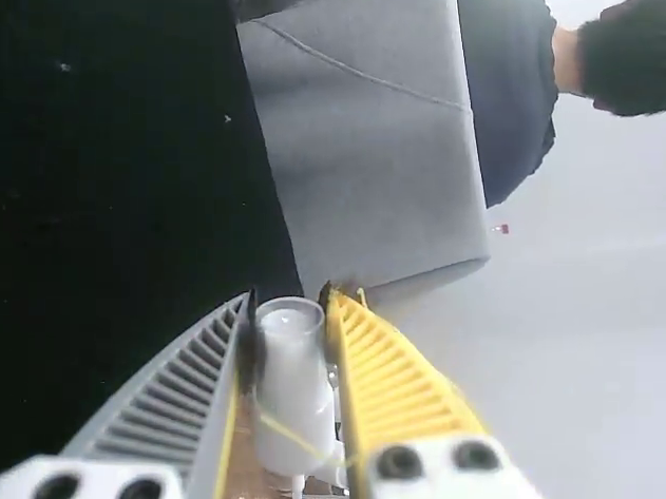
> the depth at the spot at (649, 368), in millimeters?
Roughly 1246 millimeters
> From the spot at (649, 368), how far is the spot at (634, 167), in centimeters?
Roughly 62.6 centimeters
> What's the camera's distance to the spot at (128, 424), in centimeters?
Roughly 8.2 centimeters
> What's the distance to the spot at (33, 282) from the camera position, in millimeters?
Roughly 239 millimeters
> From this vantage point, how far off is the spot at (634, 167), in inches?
Roughly 59.2 inches
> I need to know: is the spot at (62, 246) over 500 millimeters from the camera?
No
